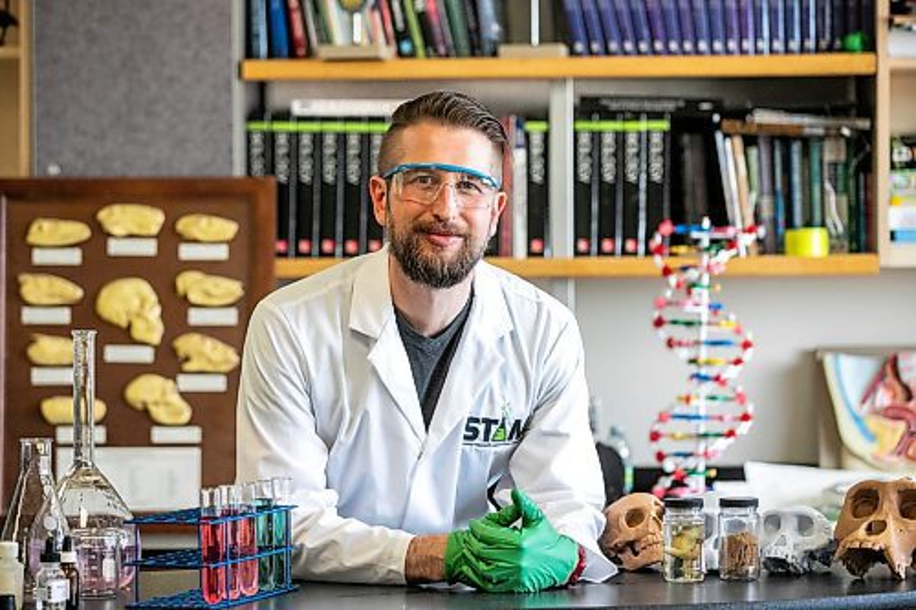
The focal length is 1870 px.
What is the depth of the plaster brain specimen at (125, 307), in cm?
421.1
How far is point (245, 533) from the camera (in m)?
2.377
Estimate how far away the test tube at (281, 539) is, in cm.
245.9
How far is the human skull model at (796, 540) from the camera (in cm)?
262.3
